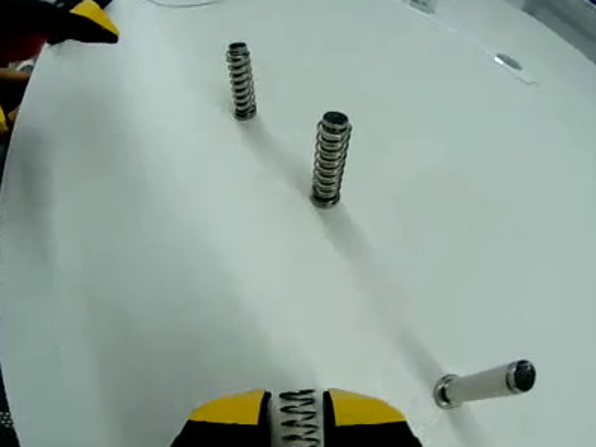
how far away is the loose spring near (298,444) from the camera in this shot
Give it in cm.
Its depth is about 11.0 cm.

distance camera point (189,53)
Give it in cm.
28.3 cm or so.

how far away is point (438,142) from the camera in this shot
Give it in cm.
The depth is 21.3 cm.

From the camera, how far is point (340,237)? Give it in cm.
It's about 16.6 cm away.

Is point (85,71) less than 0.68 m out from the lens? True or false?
True.

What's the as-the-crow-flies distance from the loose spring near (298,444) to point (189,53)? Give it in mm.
Best guess: 339 mm.

